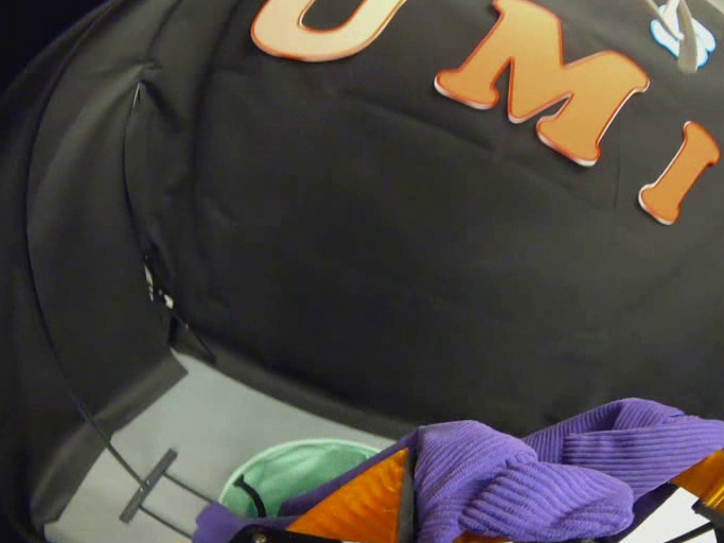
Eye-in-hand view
The offset in depth of the surface at column 434, row 408 relative to the purple garment at column 518, row 483 is 839 mm.
The camera is separated from the surface at column 234, row 300 by 833 mm.
Looking through the camera, the green hamper at column 290, row 472 is about 361 mm away.
In this image, the depth of the surface at column 482, row 139 is roughly 543 mm.
From the viewpoint of this photo, the surface at column 408, row 70 is 502 mm away.
